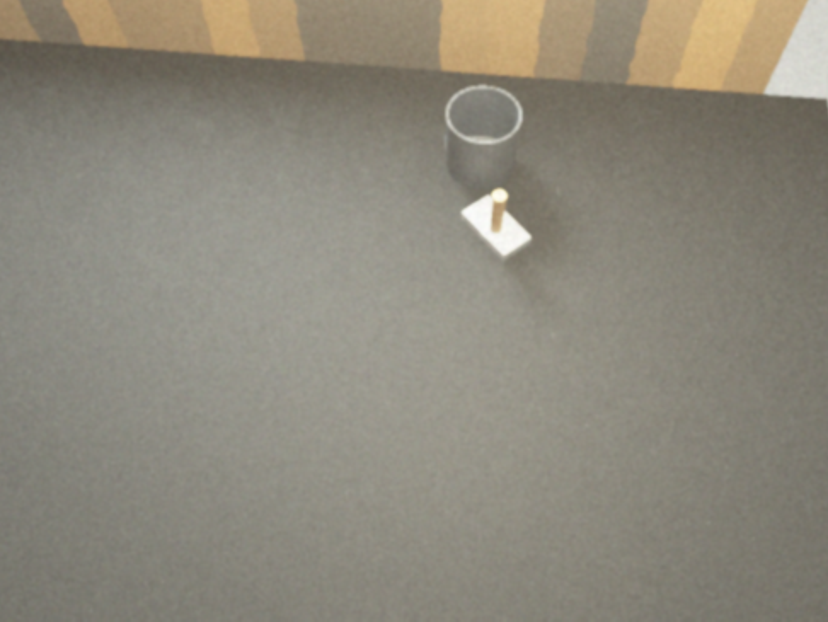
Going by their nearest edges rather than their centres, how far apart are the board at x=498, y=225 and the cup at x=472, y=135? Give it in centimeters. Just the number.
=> 1.9
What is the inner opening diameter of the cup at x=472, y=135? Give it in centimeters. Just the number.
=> 9.1
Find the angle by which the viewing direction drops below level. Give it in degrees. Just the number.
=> 61
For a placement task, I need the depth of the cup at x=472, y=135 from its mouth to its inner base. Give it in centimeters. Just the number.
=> 9.2
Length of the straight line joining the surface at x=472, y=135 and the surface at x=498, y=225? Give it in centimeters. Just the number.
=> 17.4
